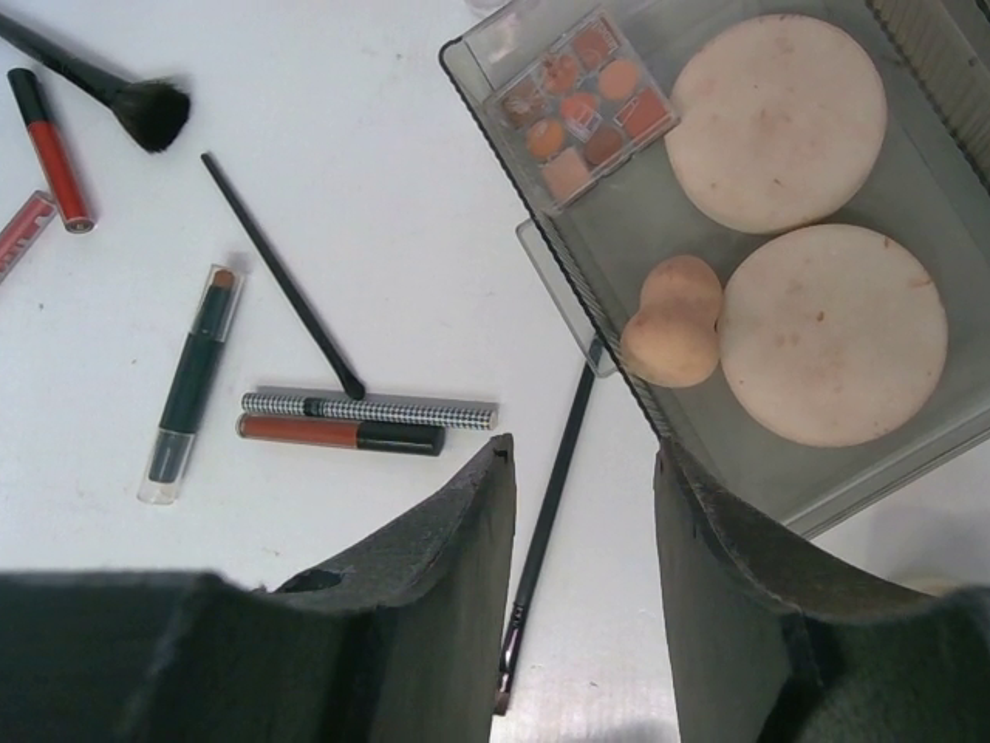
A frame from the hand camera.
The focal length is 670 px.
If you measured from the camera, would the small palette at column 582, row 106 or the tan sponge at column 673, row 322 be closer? the tan sponge
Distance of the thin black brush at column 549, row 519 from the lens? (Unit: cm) 29.3 centimeters
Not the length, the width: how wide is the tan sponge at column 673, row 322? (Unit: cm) 3.5 centimeters
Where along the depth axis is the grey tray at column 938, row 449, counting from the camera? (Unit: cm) 26.5 centimeters
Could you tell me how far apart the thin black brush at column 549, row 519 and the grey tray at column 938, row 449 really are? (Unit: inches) 6.4 inches
